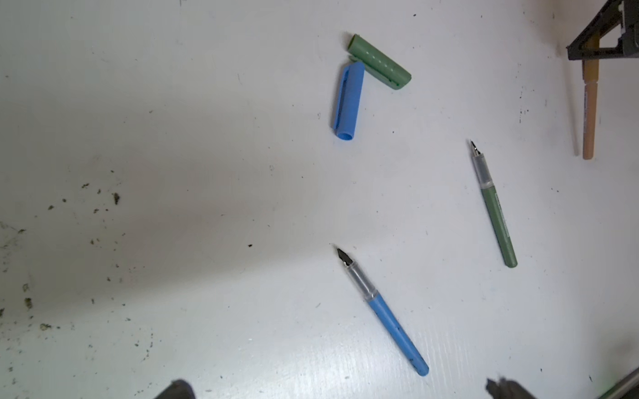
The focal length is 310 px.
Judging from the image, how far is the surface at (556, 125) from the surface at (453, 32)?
around 17.4 centimetres
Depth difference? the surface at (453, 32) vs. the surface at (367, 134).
around 5.2 centimetres
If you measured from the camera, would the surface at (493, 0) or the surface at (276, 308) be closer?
the surface at (276, 308)
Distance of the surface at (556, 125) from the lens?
around 34.8 centimetres
